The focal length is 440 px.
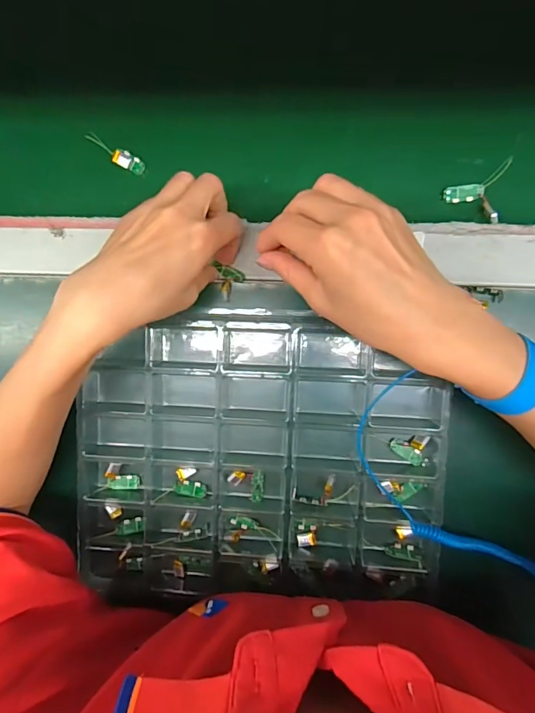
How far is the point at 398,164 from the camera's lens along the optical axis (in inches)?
15.57

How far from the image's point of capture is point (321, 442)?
0.367 metres

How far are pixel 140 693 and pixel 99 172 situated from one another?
43.6 centimetres

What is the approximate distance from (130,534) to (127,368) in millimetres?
143

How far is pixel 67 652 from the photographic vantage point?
248 mm

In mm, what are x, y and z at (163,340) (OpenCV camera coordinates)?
(-88, -13, 364)

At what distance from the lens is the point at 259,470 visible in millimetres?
367

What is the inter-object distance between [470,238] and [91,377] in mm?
322

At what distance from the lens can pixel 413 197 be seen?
377mm

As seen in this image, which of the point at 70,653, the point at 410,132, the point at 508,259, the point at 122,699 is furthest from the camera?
the point at 410,132

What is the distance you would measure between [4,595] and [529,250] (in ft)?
1.418

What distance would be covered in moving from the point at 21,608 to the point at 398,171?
430mm

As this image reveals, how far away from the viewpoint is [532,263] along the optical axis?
1.149ft

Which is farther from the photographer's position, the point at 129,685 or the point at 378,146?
the point at 378,146

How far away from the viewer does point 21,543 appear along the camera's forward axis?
0.285 meters

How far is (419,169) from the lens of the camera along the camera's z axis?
384 millimetres

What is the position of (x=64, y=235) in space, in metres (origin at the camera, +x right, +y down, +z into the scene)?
(-0.172, -0.102, 0.364)

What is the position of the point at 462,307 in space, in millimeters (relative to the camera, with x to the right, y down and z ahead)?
(110, -27, 259)

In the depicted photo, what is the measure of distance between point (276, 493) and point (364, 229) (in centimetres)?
22.7

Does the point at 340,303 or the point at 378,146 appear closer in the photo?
the point at 340,303

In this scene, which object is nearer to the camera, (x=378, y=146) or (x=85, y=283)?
(x=85, y=283)

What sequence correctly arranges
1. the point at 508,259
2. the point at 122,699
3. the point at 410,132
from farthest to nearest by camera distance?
the point at 410,132, the point at 508,259, the point at 122,699

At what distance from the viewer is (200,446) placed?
37.5 centimetres
